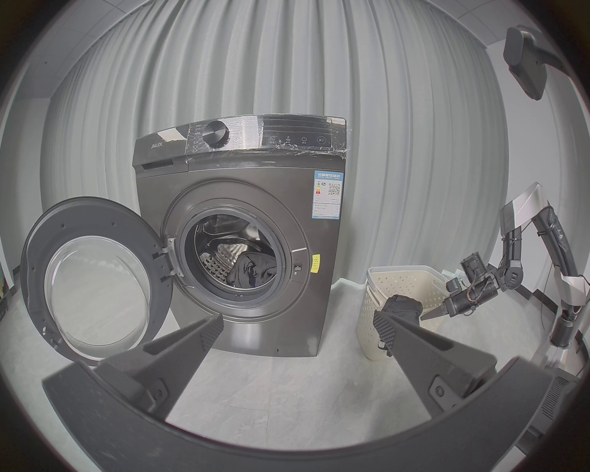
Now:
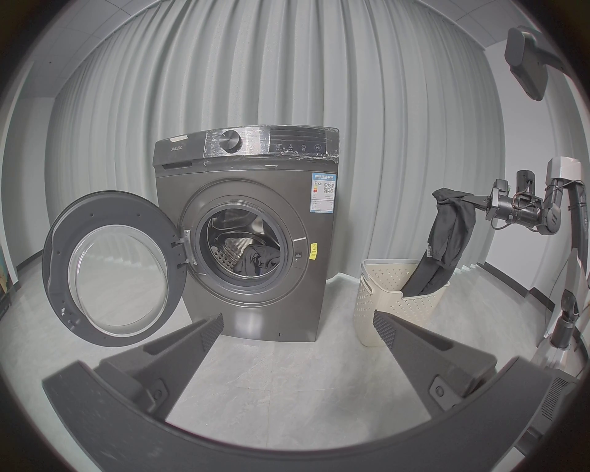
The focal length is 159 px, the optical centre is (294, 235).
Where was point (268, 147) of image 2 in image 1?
[261, 140]
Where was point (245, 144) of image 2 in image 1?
[233, 137]
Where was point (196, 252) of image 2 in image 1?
[181, 263]
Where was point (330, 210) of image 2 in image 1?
[336, 216]
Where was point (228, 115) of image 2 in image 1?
[221, 110]
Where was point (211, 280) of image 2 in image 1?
[200, 293]
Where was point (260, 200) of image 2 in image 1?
[252, 204]
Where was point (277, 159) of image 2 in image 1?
[272, 154]
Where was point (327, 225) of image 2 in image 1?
[331, 233]
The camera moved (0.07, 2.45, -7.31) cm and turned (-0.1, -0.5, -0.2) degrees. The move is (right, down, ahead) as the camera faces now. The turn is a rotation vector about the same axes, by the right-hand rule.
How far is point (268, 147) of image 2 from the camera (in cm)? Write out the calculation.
Same point in image 1: (261, 140)
Lens distortion: too large to triangulate
Depth by eye ≈ 38.4 cm
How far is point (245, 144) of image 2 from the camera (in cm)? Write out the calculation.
Same point in image 1: (233, 137)
Lens distortion: too large to triangulate
Depth by eye ≈ 38.2 cm
